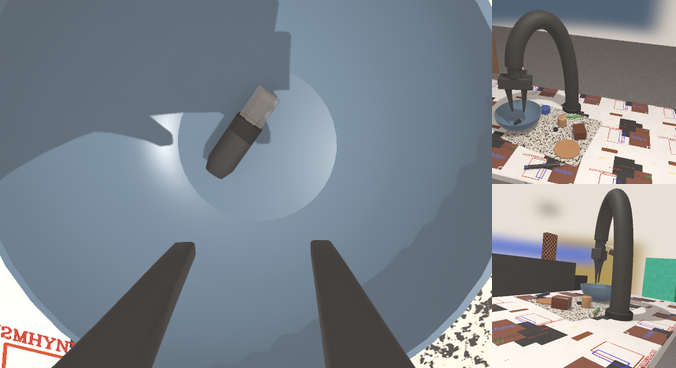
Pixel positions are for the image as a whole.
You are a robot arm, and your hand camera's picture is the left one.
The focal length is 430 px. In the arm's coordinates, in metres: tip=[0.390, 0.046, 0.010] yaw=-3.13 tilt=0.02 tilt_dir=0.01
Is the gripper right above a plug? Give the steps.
Plug: at (241, 133)
Going straight down, the gripper lands at: (265, 181)
Offset right in the picture ≈ -0.010 m
Offset up in the picture ≈ 0.026 m
Picture right, in the arm's axes = (cos(yaw), sin(yaw)) = (cos(-3.13), sin(-3.13)) = (-1.000, -0.012)
Picture up, in the arm's axes = (-sin(yaw), cos(yaw)) = (0.012, -1.000)
Move = offset right × picture right + offset up × picture up = -0.010 × (-1.000, -0.012) + 0.026 × (0.012, -1.000) = (0.010, -0.026) m
New position = tip + move = (0.390, 0.046) + (0.010, -0.026) = (0.400, 0.020) m
Distance to move = √(0.010² + (-0.026)²) = 0.028 m
Lined up (within 0.02 m)? 0.028 ≥ 0.02, so no
